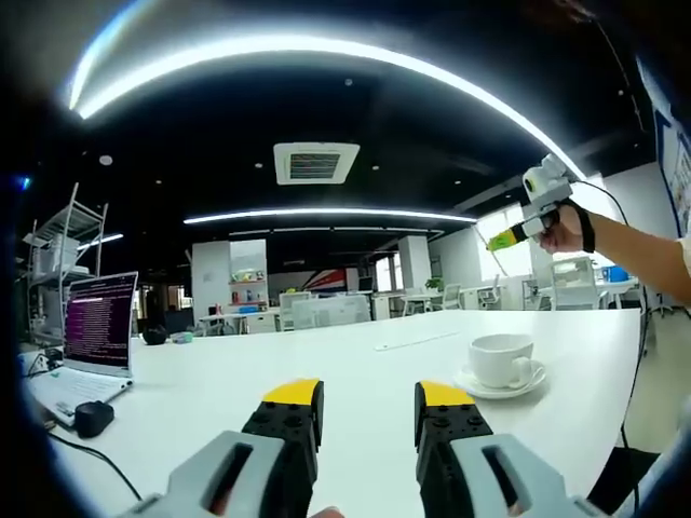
1. Quick one: depth of the surface at (194, 269) (meters)? Just the number.
4.42
2. Depth estimate for the surface at (187, 210), please. (Unit: meters) Just the number.
2.98
3. Length of the straight line joining the surface at (187, 210) and the surface at (527, 382) (meters)? Just the number.
4.50
4. The surface at (427, 305) vs the surface at (527, 382), which is nearer the lens?
surface at (527, 382)
5. Find the real distance, not the image one, between the surface at (282, 288) and the surface at (427, 305). (Unit: meters) Just the number.
3.34
6. Range to the surface at (282, 288) (meters)? Just the number.
5.26
7. How far does the surface at (308, 176) lie from the point of view of this shot (meters)? Just the number.
2.67
